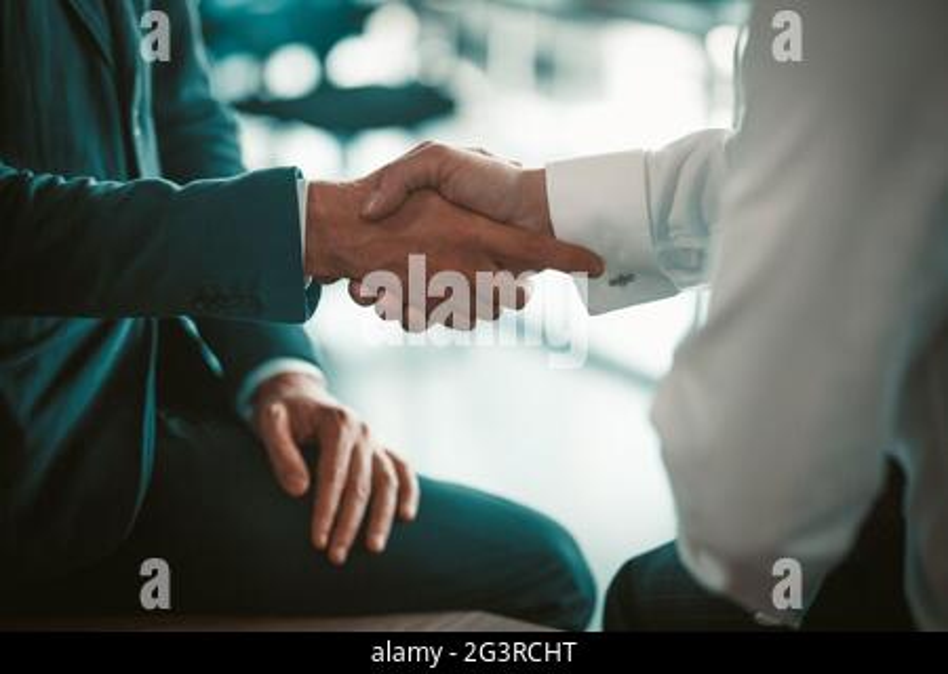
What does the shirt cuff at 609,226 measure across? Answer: Around 2.4 inches.
